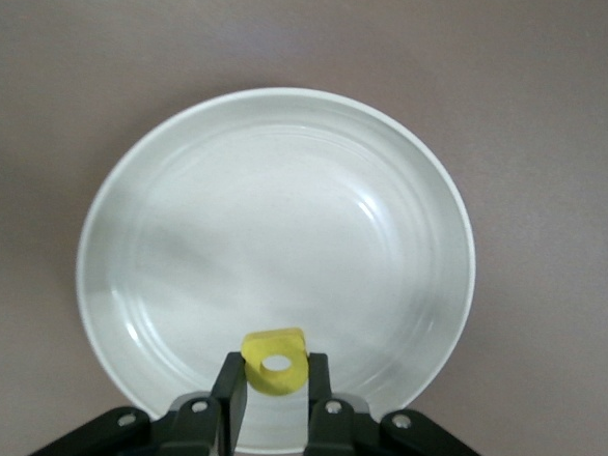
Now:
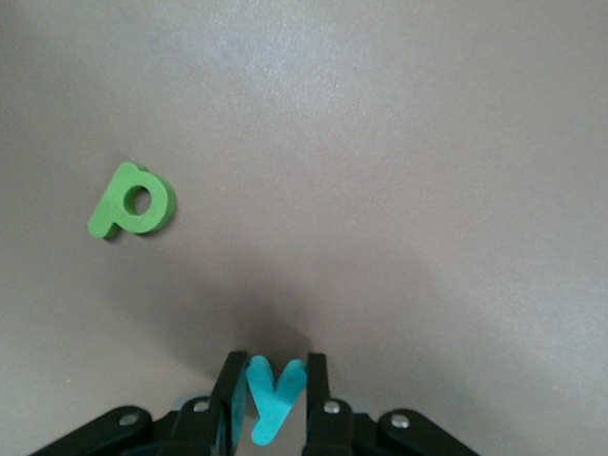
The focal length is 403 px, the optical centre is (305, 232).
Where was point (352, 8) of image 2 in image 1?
out of view
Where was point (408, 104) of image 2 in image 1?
out of view
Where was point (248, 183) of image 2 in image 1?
out of view
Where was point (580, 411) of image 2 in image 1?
[61, 39]
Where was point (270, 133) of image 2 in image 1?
out of view
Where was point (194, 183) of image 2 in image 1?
out of view
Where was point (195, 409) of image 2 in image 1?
on the gripper
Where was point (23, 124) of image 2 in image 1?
out of view
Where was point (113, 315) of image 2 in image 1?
out of view
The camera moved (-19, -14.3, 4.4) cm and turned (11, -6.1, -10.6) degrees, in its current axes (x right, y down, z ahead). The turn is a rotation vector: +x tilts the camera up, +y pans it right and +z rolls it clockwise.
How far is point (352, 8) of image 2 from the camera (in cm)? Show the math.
In image 1: out of view, so can't triangulate
Depth ≈ 15.1 cm
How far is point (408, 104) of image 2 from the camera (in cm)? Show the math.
In image 1: out of view, so can't triangulate
Depth ≈ 15.4 cm
